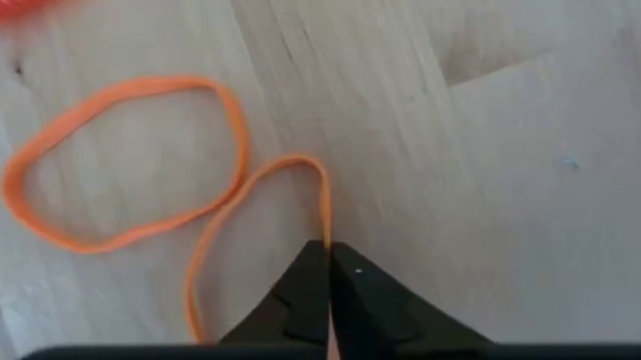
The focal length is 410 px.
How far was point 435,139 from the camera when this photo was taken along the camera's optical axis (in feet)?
0.332

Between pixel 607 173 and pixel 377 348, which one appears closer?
pixel 377 348

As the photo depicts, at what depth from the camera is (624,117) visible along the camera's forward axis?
0.333 ft

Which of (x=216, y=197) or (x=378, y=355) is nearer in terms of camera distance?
(x=378, y=355)

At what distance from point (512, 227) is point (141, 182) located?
0.093m

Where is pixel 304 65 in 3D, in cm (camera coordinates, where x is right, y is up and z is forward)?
(-0.4, 2.8, 10.1)

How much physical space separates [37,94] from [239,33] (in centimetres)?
5.5

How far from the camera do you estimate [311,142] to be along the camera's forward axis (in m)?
0.101

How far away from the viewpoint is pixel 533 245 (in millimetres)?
102

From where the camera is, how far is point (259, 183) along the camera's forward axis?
0.333ft

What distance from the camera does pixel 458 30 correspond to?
101 mm

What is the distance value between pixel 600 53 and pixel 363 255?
2.91 inches

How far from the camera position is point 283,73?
0.101 m

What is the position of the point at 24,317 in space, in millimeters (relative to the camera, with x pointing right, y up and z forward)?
(-79, -37, 101)

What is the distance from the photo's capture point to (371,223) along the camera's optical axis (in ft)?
0.333

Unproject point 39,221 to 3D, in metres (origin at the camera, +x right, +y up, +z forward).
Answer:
(-0.073, -0.011, 0.101)

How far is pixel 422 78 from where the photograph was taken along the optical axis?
101mm

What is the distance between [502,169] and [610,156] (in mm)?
26

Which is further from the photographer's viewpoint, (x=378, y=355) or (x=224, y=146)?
(x=224, y=146)

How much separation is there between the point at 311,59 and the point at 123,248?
0.068 metres

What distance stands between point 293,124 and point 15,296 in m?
0.086
